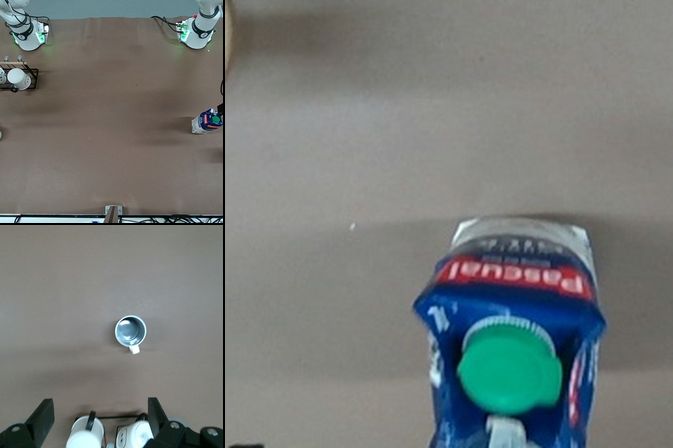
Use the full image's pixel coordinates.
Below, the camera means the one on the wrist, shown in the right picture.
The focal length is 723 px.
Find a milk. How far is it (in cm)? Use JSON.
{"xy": [510, 360], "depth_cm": 24.2}
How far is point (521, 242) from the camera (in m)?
0.323
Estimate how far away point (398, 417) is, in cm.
45.0
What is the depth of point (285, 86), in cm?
41.6
